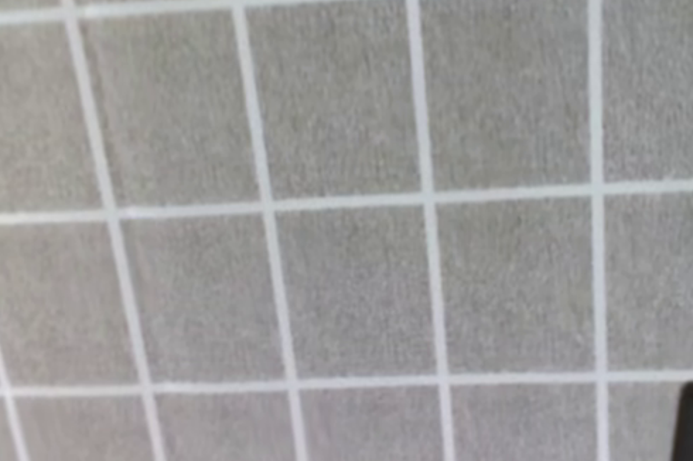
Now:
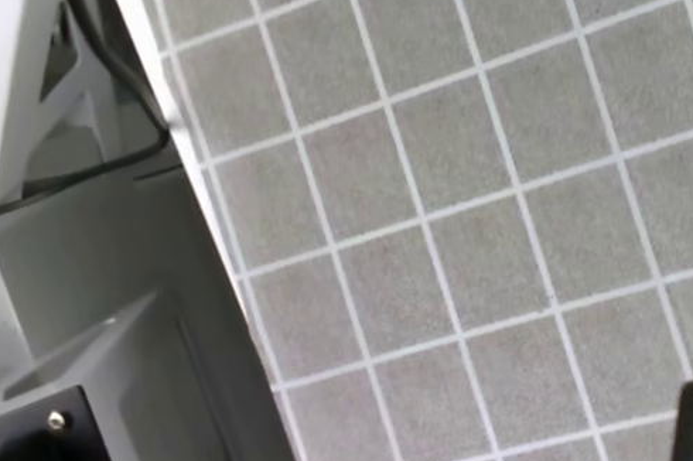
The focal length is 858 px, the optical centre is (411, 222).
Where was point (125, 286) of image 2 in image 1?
out of view
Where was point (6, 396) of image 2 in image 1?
out of view
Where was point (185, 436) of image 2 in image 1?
out of view
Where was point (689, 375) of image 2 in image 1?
[102, 167]
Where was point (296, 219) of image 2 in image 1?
out of view
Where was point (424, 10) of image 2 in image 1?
out of view
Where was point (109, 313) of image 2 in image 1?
out of view
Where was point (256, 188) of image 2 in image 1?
out of view
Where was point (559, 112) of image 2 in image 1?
out of view
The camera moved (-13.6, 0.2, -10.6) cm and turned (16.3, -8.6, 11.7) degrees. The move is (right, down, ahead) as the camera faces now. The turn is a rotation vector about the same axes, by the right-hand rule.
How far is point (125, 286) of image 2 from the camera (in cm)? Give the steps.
Match in image 1: out of view, so can't triangulate
Depth by eye ≈ 54.1 cm
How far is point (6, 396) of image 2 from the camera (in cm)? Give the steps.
Match in image 1: out of view, so can't triangulate
Depth by eye ≈ 40.5 cm
